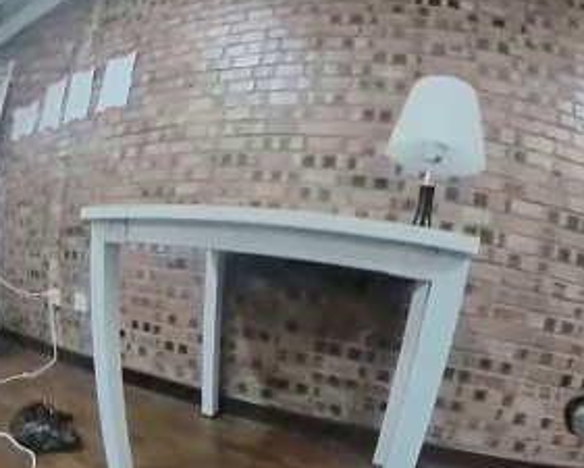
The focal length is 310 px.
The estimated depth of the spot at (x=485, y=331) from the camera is 91 cm.
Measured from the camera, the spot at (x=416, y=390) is 43 cm away.
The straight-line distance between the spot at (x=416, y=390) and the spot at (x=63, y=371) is 176 cm.
